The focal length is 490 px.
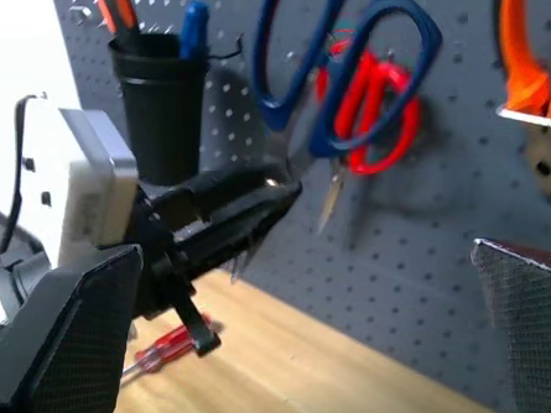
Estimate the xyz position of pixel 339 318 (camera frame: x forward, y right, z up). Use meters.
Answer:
(0.521, 0.069, -0.121)

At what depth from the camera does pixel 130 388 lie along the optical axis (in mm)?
450

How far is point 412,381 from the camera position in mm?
425

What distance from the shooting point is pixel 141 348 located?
1.636 ft

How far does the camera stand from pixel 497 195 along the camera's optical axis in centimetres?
33.7

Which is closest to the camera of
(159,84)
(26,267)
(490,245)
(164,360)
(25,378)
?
(25,378)

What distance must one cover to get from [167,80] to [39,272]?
0.22 m

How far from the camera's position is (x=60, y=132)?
6.63 inches

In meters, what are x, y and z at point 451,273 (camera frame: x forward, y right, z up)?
(0.399, 0.144, -0.056)

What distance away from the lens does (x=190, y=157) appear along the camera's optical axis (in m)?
0.44

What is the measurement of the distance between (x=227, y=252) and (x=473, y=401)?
31.7 centimetres

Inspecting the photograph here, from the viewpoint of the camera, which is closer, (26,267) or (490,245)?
(490,245)

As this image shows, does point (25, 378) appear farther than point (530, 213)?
No

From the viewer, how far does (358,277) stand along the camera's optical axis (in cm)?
47.7

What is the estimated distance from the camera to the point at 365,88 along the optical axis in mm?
334

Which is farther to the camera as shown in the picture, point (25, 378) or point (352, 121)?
point (352, 121)

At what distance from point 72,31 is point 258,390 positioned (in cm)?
48.7

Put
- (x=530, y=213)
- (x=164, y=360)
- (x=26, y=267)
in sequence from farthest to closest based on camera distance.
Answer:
(x=164, y=360) > (x=530, y=213) > (x=26, y=267)

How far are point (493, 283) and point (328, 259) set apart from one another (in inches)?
15.74

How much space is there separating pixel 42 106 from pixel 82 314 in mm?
129

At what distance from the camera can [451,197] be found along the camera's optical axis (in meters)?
0.36

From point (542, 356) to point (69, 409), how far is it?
75mm

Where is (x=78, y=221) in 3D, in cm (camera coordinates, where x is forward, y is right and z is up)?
(17.5, -7.2, -0.6)
